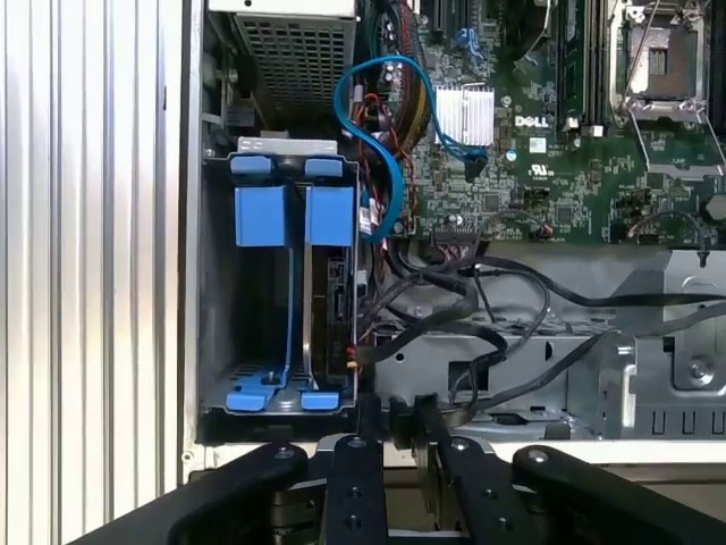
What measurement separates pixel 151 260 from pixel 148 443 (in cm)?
14.1

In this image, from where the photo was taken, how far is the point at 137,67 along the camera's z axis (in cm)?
34.6

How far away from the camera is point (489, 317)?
0.35 m

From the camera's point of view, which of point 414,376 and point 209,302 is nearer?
point 209,302

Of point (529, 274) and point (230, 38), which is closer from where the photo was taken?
point (230, 38)

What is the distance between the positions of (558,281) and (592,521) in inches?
11.93

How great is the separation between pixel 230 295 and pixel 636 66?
0.35 m

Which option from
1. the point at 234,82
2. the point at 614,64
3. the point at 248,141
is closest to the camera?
the point at 248,141

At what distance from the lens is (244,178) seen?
0.651 ft

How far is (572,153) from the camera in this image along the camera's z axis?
13.69 inches

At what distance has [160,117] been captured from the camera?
34.8cm

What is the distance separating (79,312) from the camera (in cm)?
34.2

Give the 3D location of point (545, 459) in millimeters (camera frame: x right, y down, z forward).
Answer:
(40, 40, 99)

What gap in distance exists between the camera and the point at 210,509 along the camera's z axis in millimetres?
84

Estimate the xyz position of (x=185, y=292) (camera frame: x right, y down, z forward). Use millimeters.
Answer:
(-74, 6, 187)

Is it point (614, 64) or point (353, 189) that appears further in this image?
point (614, 64)

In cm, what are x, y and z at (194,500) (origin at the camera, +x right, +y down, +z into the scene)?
(-3.2, 4.2, 8.5)

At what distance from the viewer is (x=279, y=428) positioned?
0.638ft

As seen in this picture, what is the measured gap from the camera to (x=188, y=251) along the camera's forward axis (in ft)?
0.61

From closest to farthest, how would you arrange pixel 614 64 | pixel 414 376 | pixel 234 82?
pixel 234 82 → pixel 414 376 → pixel 614 64

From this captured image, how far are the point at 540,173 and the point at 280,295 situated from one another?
22.1cm

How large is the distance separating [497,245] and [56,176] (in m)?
0.34
